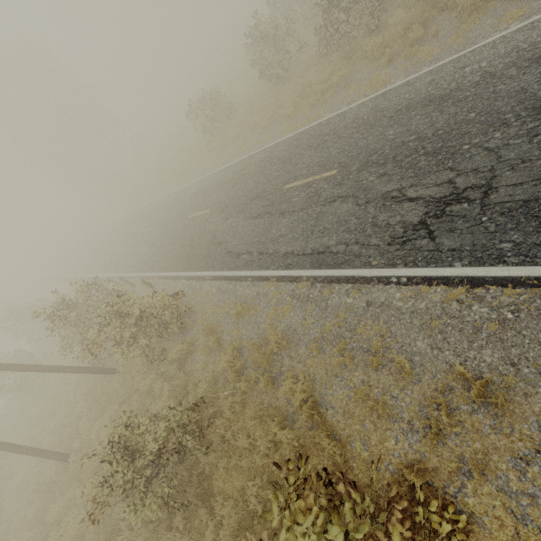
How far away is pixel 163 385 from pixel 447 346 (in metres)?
8.10

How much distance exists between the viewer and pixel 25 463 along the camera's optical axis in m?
13.4

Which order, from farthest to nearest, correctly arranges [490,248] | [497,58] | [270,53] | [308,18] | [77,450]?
[308,18], [270,53], [77,450], [497,58], [490,248]

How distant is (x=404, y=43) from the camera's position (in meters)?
9.95

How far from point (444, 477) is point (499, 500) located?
2.03ft

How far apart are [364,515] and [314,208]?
23.7 ft

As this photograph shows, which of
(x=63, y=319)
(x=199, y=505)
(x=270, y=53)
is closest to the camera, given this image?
(x=199, y=505)

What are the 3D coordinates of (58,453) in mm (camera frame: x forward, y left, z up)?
(10562, 8268, -7146)

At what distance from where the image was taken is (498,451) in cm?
374

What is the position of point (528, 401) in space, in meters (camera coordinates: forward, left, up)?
(3.79, -3.62, -1.83)

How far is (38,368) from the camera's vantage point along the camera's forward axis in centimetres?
998

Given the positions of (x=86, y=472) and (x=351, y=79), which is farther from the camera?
(x=351, y=79)

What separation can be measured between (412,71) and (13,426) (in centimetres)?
2713

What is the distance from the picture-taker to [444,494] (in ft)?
12.8

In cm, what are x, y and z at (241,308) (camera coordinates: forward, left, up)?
(844, 91, -117)

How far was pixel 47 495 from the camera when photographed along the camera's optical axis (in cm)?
1024

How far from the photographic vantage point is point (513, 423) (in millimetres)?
3785

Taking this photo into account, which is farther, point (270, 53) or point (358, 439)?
point (270, 53)

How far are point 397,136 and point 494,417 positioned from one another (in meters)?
7.06

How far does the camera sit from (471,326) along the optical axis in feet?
15.2

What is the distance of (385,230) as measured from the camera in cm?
647
